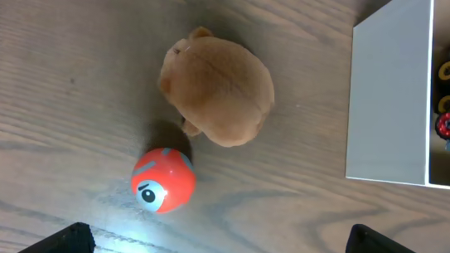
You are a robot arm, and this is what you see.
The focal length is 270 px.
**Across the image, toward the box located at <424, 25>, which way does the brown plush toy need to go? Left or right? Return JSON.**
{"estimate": "right"}

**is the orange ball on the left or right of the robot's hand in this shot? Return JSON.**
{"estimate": "left"}

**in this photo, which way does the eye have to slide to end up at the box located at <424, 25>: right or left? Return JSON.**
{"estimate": "right"}

